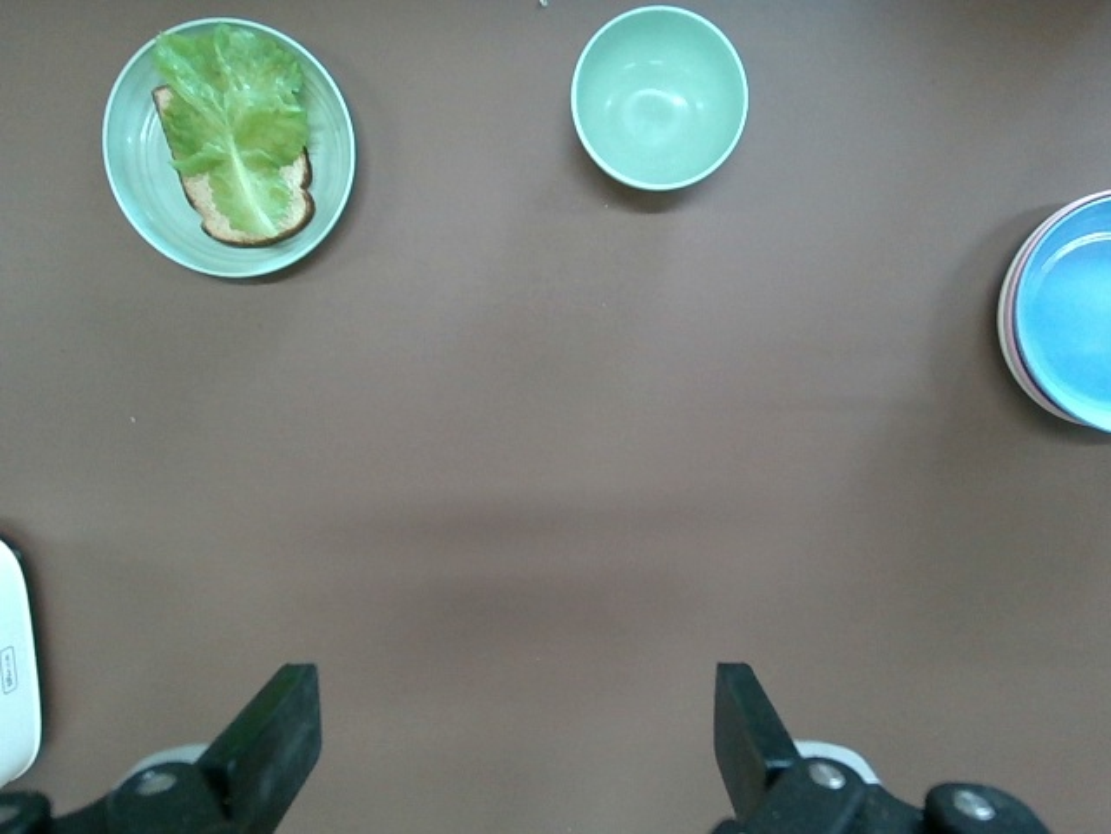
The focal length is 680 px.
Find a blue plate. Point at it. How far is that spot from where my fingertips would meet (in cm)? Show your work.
Where the fingertips would meet: at (518, 679), depth ~ 16.4 cm
Blue plate: at (1063, 299), depth ~ 57.0 cm
Ahead = object depth - fingertip depth = 57.0 - 16.4 = 40.6 cm
Right of the fingertips ~ 44.0 cm
Down from the fingertips ~ -16.9 cm
Distance = sqrt(ahead**2 + right**2 + down**2) = sqrt(40.6**2 + 44.0**2 + (-16.9)**2) = 62.2 cm
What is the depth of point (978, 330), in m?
0.581
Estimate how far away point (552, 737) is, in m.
0.613
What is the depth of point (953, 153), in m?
0.564
